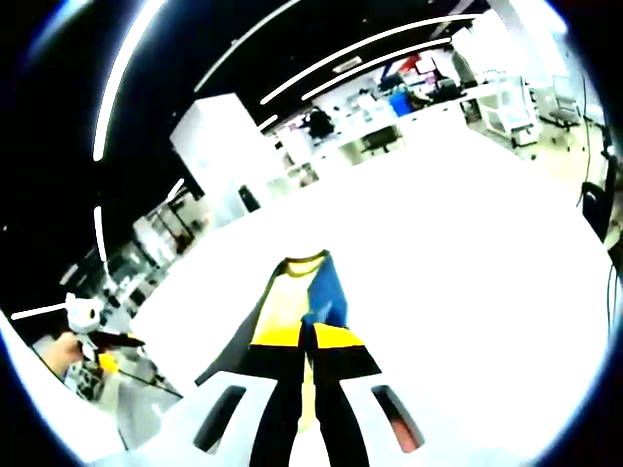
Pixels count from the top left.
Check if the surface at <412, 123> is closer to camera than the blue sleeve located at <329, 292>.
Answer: No.
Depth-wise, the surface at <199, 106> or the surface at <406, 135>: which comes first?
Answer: surface at <406, 135>
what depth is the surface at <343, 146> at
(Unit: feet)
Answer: 8.2
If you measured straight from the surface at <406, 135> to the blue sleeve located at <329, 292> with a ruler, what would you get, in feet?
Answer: 7.2
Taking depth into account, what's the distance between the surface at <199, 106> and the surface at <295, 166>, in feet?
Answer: 6.2
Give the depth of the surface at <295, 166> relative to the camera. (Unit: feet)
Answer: 8.6
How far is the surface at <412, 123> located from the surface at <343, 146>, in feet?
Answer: 3.2
